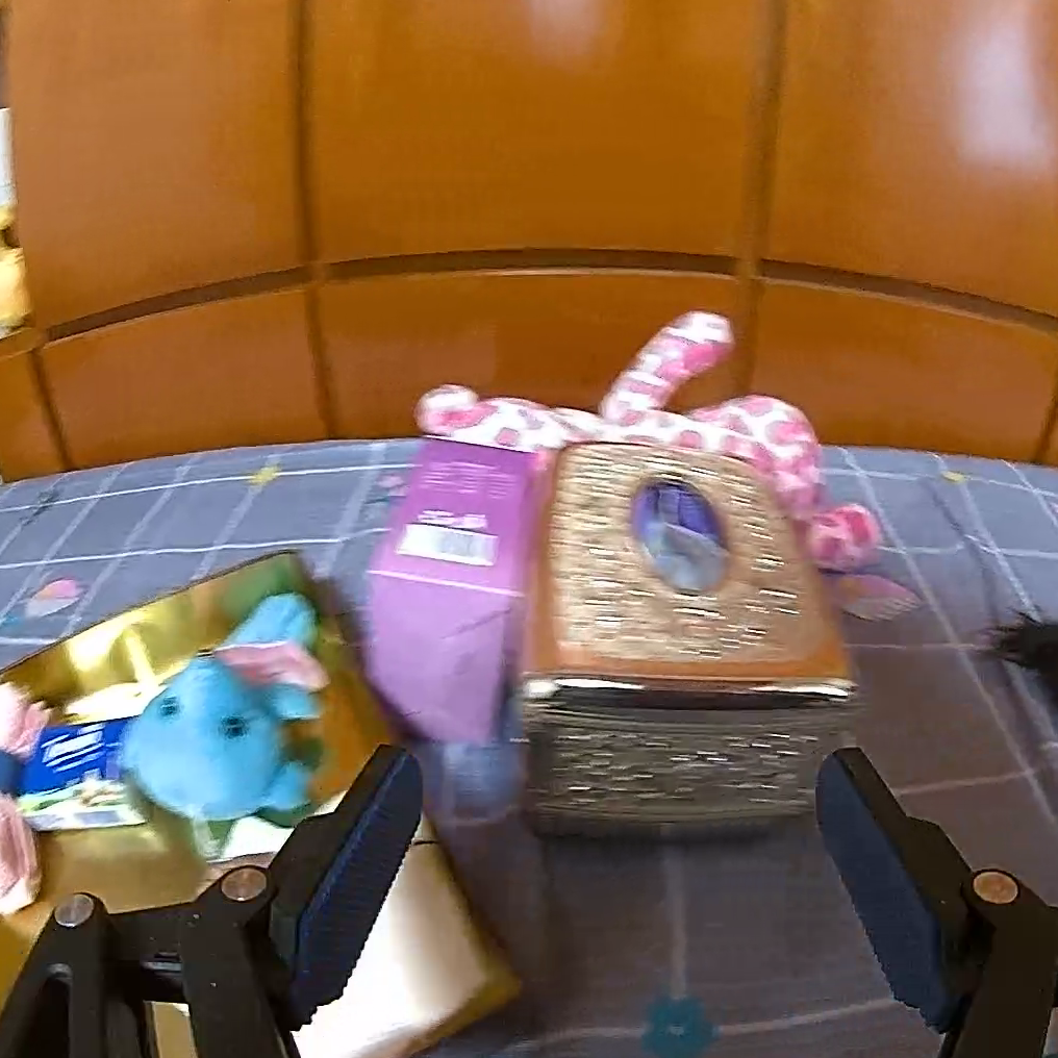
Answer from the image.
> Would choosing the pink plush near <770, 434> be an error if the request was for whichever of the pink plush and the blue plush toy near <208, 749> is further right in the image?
No
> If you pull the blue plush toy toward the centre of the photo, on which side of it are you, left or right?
Right
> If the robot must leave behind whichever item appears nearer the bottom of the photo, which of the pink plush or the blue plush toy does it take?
The pink plush
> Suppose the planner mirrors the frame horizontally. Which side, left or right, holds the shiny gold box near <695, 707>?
Left
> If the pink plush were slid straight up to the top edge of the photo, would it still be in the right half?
Yes
